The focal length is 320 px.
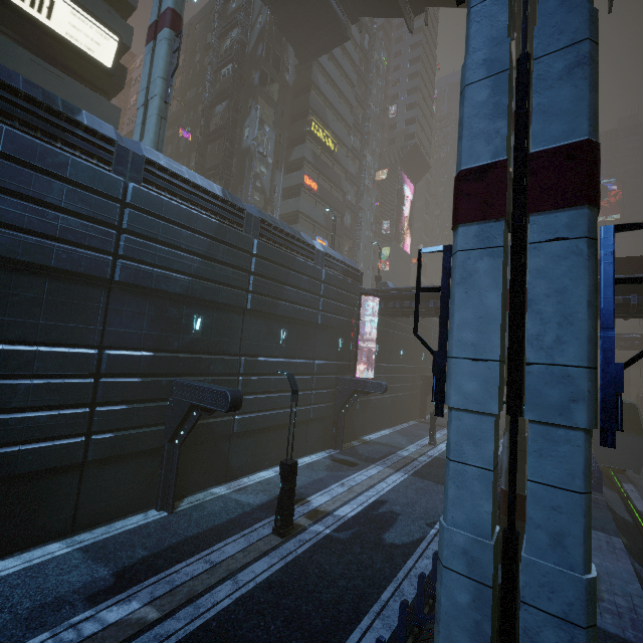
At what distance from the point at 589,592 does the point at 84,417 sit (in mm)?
12853

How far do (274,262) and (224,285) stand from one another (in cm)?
352

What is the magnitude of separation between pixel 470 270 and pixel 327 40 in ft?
125

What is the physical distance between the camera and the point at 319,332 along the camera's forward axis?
21.2 meters

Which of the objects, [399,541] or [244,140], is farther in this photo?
[244,140]

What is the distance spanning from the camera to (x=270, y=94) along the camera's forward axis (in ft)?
107

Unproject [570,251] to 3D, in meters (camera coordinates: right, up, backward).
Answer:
(3.94, 1.11, -5.09)

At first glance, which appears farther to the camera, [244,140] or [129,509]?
[244,140]

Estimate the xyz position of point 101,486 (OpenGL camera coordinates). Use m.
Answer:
(-7.51, -5.65, -11.00)

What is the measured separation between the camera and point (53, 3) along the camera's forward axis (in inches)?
717

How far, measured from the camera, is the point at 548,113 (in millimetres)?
5516

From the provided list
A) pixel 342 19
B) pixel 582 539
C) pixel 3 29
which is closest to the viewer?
pixel 582 539

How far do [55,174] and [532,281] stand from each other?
12.9 meters

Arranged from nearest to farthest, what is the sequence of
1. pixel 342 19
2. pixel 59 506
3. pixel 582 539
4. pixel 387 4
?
1. pixel 582 539
2. pixel 59 506
3. pixel 387 4
4. pixel 342 19

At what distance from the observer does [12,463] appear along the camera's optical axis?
9.01m

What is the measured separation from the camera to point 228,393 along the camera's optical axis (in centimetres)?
1066

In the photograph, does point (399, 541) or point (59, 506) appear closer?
point (59, 506)

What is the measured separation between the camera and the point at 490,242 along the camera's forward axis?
19.0 feet

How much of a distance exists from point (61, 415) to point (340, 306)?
643 inches

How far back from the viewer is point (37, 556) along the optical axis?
9.22 m

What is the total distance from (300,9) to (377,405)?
3718cm

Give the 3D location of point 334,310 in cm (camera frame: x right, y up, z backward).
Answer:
(86, 72, -2209)

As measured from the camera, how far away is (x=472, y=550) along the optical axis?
17.5ft
